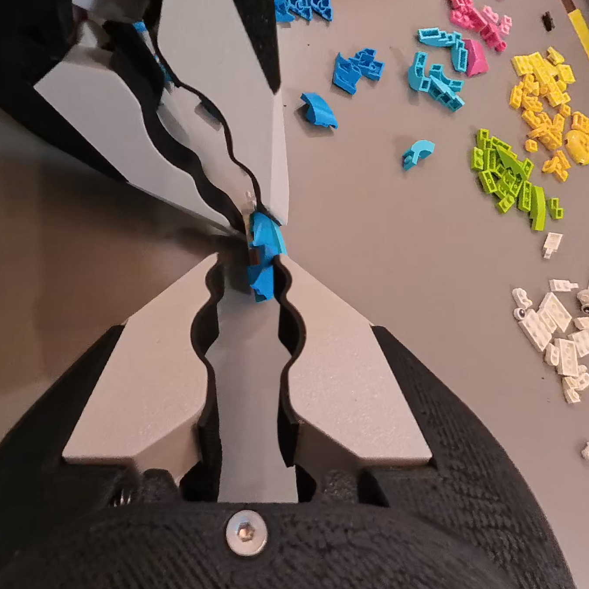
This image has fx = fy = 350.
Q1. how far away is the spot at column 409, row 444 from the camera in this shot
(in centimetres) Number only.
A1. 7.0

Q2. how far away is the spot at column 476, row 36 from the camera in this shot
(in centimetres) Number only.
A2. 30.3

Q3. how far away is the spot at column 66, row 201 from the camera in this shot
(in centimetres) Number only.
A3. 14.2

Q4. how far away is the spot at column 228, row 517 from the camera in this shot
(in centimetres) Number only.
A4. 5.1

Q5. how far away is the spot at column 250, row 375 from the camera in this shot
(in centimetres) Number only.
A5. 16.7

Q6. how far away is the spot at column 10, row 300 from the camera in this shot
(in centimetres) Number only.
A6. 12.6

